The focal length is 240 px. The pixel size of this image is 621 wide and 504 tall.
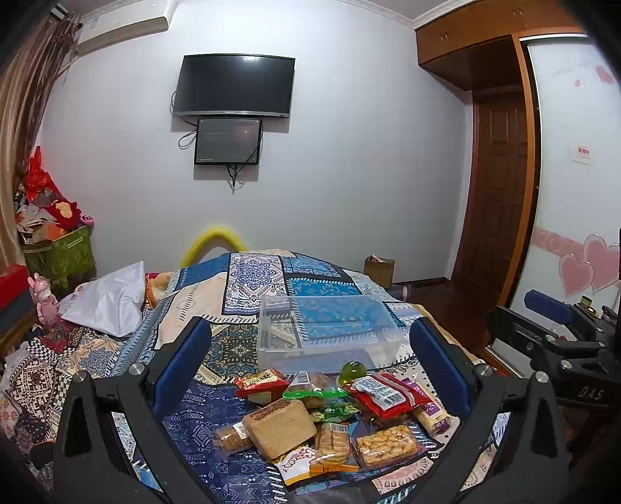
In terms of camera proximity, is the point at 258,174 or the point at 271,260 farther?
the point at 258,174

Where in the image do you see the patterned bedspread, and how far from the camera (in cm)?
(202, 438), 22.0 cm

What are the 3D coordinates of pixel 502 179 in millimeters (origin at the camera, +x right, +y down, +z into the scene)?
(1599, -592, 1454)

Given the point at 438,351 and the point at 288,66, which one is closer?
the point at 438,351

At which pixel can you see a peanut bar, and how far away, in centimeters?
(386, 444), 20.6 centimeters

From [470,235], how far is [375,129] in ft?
4.27

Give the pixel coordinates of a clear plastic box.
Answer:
(330, 330)

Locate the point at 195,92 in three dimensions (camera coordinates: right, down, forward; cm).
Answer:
(-68.8, -94.1, 106.7)

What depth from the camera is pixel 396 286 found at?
1591 mm

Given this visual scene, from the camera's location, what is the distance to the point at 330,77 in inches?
52.17

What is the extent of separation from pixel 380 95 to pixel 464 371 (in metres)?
1.89

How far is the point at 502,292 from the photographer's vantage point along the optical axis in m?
1.00

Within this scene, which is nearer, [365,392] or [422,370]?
[365,392]

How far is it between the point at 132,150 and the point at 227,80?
0.74 metres

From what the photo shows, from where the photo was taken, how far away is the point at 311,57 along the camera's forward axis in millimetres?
1243

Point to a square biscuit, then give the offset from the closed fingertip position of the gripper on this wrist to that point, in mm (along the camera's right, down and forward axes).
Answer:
(278, 427), offset (-37, 169, 88)

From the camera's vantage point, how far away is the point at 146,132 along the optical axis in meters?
1.11

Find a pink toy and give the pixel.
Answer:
[45, 299]

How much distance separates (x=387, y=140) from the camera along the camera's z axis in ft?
5.20

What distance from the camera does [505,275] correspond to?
1.47 metres

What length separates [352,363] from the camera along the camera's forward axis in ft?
1.19

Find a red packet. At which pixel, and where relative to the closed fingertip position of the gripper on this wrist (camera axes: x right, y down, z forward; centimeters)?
[388,394], offset (10.4, 15.7, 13.5)

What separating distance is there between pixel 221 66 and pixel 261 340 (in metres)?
1.51
